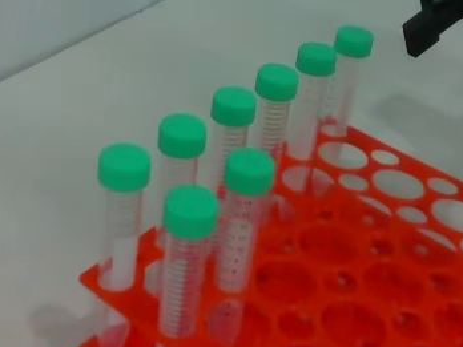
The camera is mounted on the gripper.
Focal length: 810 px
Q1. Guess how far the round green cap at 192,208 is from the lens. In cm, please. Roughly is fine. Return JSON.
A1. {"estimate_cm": 29}

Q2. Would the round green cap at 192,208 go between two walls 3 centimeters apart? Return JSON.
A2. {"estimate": true}

